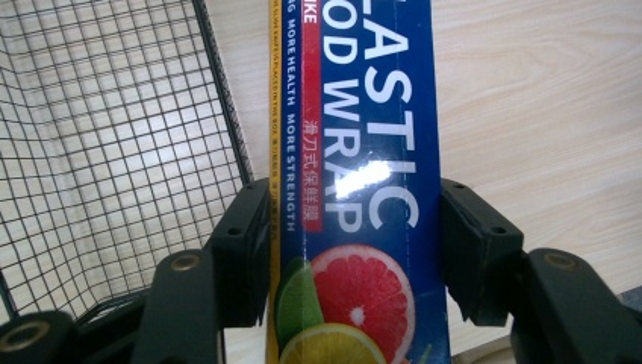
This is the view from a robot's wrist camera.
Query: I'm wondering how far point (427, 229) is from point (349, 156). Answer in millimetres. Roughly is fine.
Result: 28 millimeters
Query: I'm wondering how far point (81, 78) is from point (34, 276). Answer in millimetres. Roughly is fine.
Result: 157 millimeters
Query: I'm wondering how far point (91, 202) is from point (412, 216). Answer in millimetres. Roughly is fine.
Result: 264 millimeters
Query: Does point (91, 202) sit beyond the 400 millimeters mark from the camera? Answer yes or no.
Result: no
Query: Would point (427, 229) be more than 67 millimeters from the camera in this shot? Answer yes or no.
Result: yes
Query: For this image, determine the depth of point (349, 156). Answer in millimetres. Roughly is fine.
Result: 85 millimeters
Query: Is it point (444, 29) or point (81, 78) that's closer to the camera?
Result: point (81, 78)
